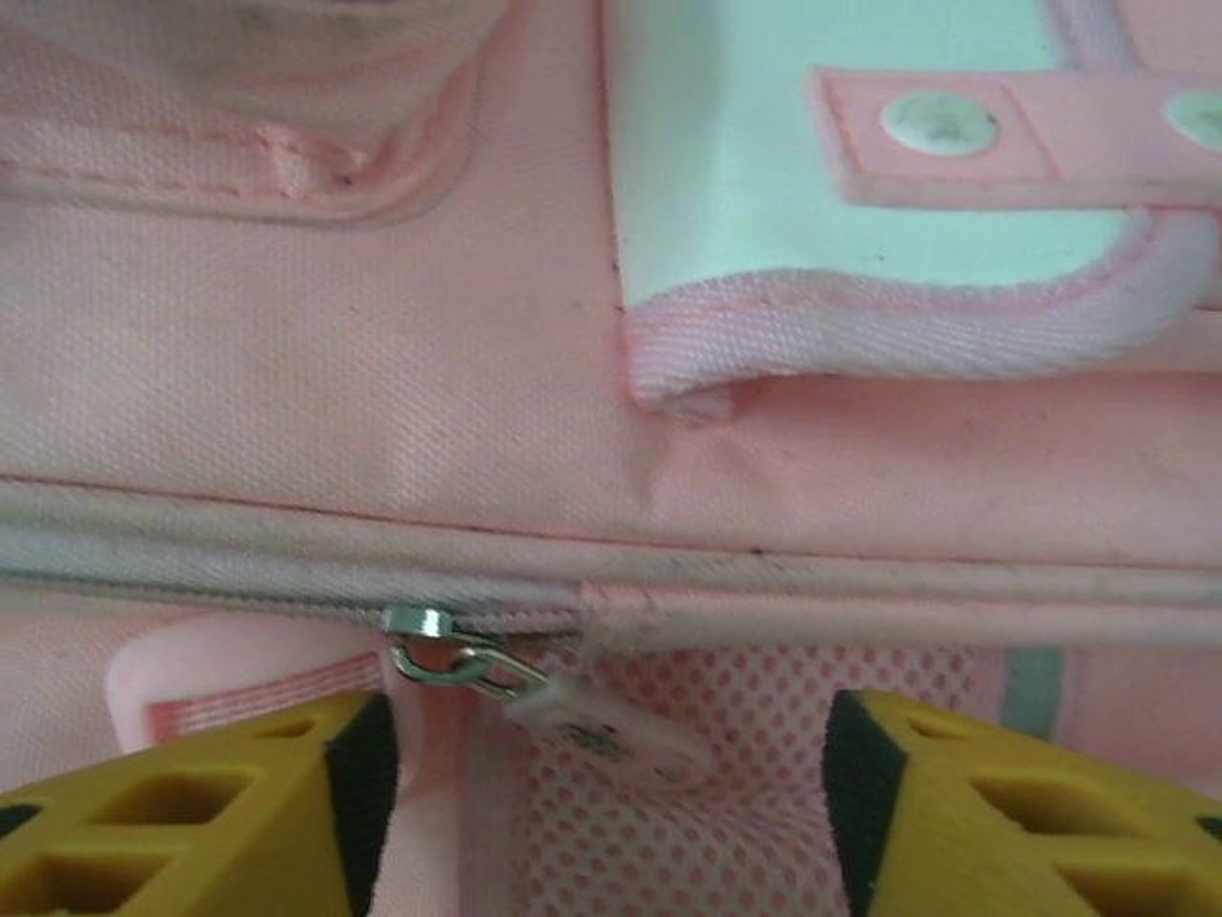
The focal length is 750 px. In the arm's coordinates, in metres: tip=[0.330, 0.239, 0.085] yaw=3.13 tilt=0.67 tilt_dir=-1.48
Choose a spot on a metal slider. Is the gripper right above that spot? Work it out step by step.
Metal slider: at (421, 621)
Spot straight below the gripper: (616, 717)
Error right in the image ~ -0.024 m
Error up in the image ~ 0.013 m
Image right, in the arm's axes = (cos(yaw), sin(yaw)) = (cos(3.13), sin(3.13)) = (-1.000, 0.012)
Image up, in the arm's axes = (-sin(yaw), cos(yaw)) = (-0.012, -1.000)
Move = error right * image right + error up * image up = -0.024 * (-1.000, 0.012) + 0.013 * (-0.012, -1.000) = (0.024, -0.013) m
Goal = tip + move = (0.330, 0.239) + (0.024, -0.013) = (0.354, 0.226) m
Length of the move = sqrt(0.024**2 + (-0.013)**2) = 0.027 m
Lined up (within 0.02 m)? 0.027 >= 0.02, so no
